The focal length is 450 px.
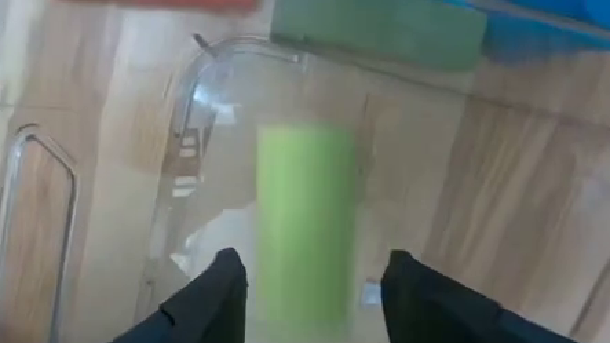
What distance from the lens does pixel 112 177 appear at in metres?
0.172

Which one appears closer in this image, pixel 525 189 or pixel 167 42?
pixel 167 42

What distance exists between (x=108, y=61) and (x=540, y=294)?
20.6 cm

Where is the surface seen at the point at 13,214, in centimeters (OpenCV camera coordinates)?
(-11.8, 1.7, 16.9)

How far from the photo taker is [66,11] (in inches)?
6.29

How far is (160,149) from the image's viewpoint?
0.172m

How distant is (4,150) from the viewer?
0.165 m

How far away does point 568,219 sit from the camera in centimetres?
19.7

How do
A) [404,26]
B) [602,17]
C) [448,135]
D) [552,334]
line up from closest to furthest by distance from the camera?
[552,334]
[602,17]
[404,26]
[448,135]

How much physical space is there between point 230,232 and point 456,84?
4.20 inches

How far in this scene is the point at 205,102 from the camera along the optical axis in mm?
171

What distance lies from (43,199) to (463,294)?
0.160 m

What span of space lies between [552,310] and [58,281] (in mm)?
216

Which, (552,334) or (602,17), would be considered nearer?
(552,334)

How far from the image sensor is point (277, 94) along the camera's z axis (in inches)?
6.84

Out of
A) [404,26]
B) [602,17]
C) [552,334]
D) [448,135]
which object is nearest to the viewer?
[552,334]

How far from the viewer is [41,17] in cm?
15.9

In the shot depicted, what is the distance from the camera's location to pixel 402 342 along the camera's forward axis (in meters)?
0.092

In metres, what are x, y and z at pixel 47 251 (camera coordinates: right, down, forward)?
(-0.106, 0.033, 0.174)

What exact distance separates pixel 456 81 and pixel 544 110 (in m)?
0.039

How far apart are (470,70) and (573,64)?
48 mm

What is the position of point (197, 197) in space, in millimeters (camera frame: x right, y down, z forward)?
(-44, 11, 177)

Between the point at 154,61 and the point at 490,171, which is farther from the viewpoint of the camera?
the point at 490,171
